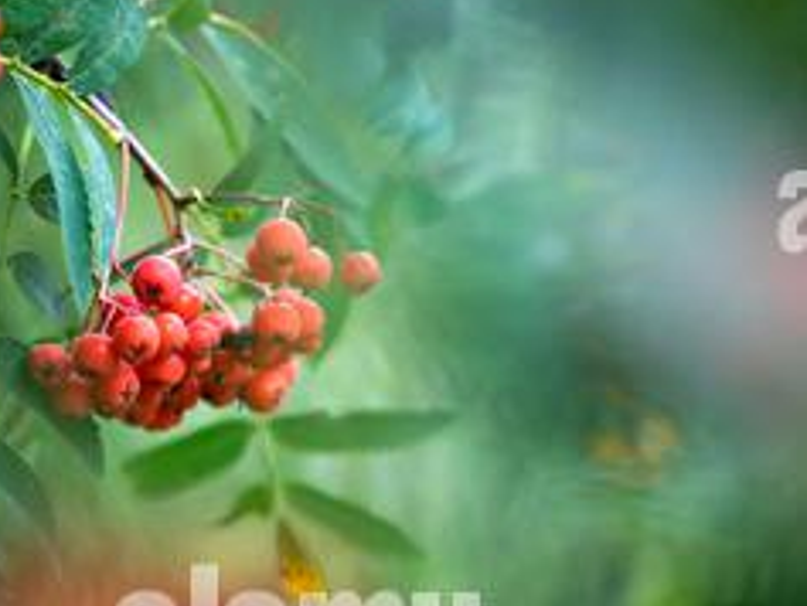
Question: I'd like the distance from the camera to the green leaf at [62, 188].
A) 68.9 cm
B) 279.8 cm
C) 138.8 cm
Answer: A

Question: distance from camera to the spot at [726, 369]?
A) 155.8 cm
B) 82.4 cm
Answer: B

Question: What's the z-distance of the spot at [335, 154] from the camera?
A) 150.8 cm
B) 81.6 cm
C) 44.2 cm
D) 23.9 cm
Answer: B

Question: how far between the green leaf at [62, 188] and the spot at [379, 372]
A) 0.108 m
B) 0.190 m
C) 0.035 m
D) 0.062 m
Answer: B

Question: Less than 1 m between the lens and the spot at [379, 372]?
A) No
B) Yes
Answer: B

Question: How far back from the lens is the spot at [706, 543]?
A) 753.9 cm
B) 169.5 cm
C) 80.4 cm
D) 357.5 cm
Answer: C

